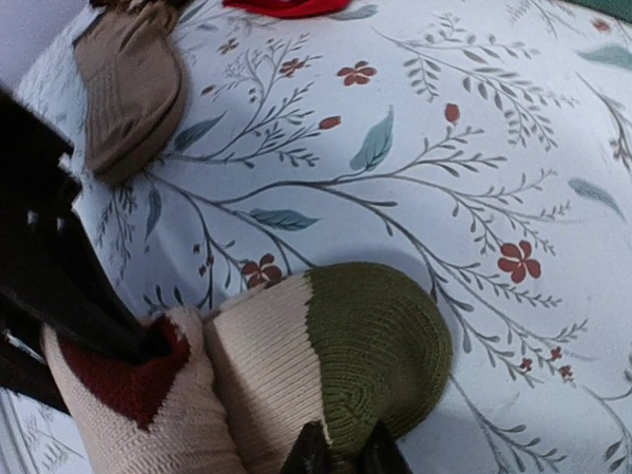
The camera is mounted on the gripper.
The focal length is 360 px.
Prompt: In pixel coordinates where y counts downward from the top row, which of the brown sock located at x=128, y=60 or the beige knit located at x=179, y=463 has the larger y value?
Response: the beige knit

Prompt: Gripper yanks the brown sock located at x=128, y=60 sideways, camera view: which way does it go, right or left?
Response: right

Prompt: Which side should I shove the floral cloth located at x=479, y=147 from, right or left, so it slides out of the frame across the more distant side edge?
Response: right

Prompt: First claim: the brown sock located at x=128, y=60 is closer to the camera than the beige knit located at x=179, y=463. Second claim: the beige knit located at x=179, y=463 is closer to the camera than the brown sock located at x=128, y=60. Which should be accepted, the first claim or the second claim?
Response: the second claim

Prompt: If y grows downward from the top of the photo, does the brown sock located at x=128, y=60 have a bigger y than the beige knit located at x=179, y=463?
Response: no

